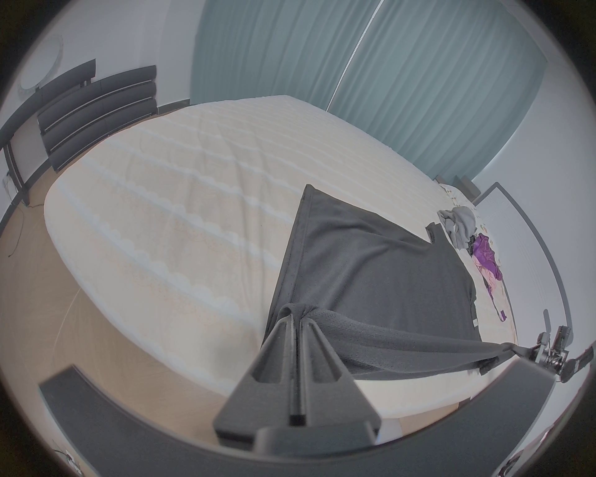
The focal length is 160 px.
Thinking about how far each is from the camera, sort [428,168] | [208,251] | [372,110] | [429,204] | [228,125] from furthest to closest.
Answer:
1. [428,168]
2. [372,110]
3. [429,204]
4. [228,125]
5. [208,251]

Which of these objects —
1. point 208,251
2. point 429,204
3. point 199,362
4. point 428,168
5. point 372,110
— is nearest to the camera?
point 199,362

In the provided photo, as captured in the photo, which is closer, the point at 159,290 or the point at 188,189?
the point at 159,290

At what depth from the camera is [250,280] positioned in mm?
176

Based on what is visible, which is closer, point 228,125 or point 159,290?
point 159,290

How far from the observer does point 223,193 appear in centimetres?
23.0

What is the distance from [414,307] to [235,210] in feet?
1.102

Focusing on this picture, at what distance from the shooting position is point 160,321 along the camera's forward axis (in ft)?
0.391

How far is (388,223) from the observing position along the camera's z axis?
334 mm

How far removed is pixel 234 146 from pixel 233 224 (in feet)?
0.731

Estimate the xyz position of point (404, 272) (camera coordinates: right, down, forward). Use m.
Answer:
(0.203, 0.064, 0.267)

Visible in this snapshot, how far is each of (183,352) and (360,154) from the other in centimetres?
74.6

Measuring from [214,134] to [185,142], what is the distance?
3.13 inches

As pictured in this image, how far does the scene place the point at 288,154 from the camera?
36.6 centimetres

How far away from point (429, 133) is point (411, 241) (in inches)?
60.16

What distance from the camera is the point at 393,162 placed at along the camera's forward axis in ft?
2.464

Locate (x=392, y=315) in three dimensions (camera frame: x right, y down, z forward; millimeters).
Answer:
(143, 116, 206)

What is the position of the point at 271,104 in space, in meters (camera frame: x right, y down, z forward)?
(-0.132, -0.684, 0.668)

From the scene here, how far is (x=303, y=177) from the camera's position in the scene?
12.97 inches

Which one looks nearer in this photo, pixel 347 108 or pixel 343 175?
pixel 343 175

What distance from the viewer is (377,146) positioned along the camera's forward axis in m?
0.864

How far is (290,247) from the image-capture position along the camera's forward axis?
0.724 feet

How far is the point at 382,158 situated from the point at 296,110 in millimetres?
513
